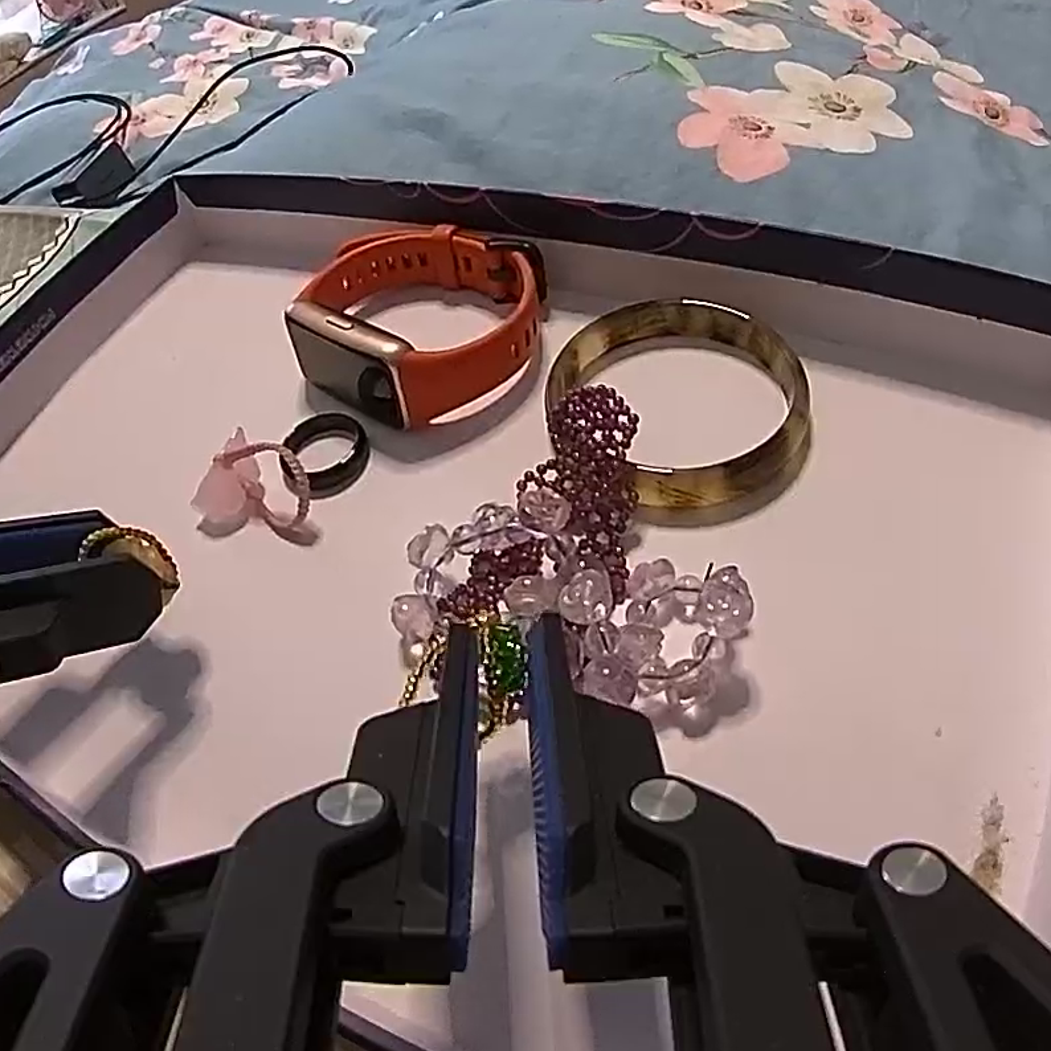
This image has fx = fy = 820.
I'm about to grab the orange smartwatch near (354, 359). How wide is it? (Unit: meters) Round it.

0.07 m

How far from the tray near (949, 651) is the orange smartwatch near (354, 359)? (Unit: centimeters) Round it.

15 cm

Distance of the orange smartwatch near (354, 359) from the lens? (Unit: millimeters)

195 mm

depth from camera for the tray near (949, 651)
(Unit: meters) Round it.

0.14 m

